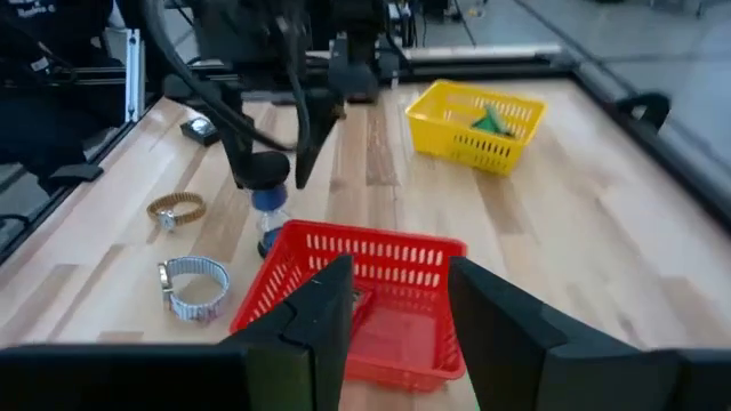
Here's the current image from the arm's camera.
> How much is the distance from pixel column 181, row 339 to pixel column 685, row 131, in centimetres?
That's roughly 270 cm.
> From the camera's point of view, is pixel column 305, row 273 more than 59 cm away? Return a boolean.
false
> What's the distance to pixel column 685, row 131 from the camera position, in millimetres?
I'd say 2085 mm.
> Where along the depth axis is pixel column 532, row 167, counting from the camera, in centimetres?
Estimated at 46 cm.
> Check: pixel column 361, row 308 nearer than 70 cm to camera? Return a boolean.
true
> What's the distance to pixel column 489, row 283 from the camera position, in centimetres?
9 cm or so.
